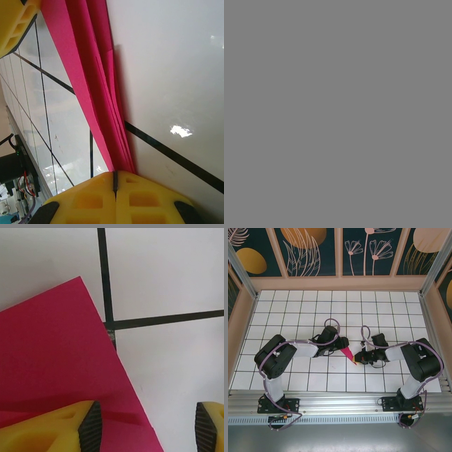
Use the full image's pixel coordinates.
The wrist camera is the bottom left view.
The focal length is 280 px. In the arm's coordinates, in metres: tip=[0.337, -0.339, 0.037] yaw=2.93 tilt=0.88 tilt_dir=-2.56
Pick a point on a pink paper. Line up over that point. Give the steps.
Pink paper: at (13, 353)
Going straight down, the gripper lands at: (114, 404)
Error right in the picture ≈ -0.037 m
Error up in the picture ≈ 0.021 m
Picture right, in the arm's axes = (cos(yaw), sin(yaw)) = (cos(2.93), sin(2.93)) = (-0.978, 0.210)
Picture up, in the arm's axes = (-sin(yaw), cos(yaw)) = (-0.210, -0.978)
Move = error right × picture right + error up × picture up = -0.037 × (-0.978, 0.210) + 0.021 × (-0.210, -0.978) = (0.032, -0.028) m
Target = tip + move = (0.337, -0.339) + (0.032, -0.028) = (0.369, -0.367) m
Distance to move = √(0.032² + (-0.028)²) = 0.043 m
Lined up before moving (within 0.02 m)? 0.043 ≥ 0.02, so no
